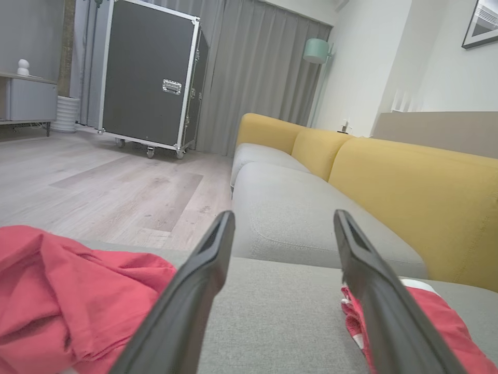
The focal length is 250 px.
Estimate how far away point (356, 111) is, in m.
2.19
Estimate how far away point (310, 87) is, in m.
3.49
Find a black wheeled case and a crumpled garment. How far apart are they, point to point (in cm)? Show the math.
Black wheeled case: pixel (150, 78), depth ≈ 217.5 cm
Crumpled garment: pixel (39, 295), depth ≈ 18.6 cm
Difference across the image ≈ 148.0 cm
Depth difference = 217.5 - 18.6 = 198.9 cm
Straight-line distance = √(difference across the image² + depth difference²) = √(148.0² + 198.9²) = 247.9 cm
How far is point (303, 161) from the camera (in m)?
2.29
